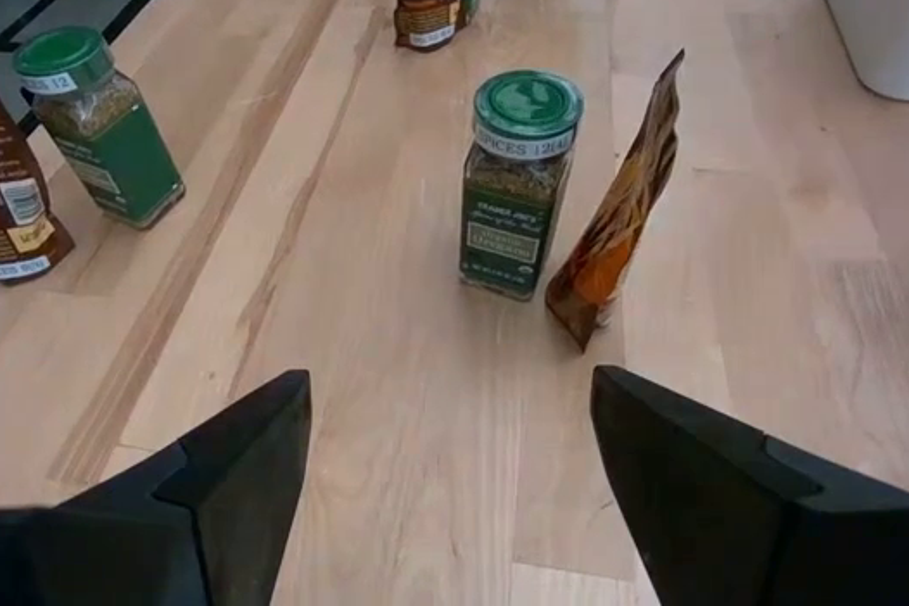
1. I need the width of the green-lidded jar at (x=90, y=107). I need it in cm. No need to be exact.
5 cm
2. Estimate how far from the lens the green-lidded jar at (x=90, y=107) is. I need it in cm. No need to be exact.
28 cm
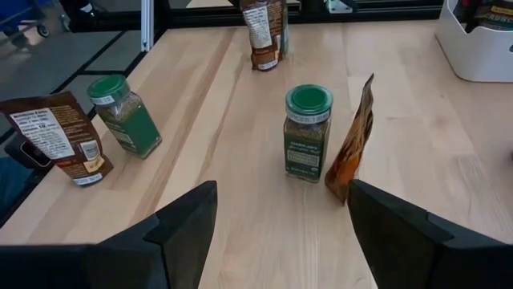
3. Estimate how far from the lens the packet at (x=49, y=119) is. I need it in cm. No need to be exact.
29 cm
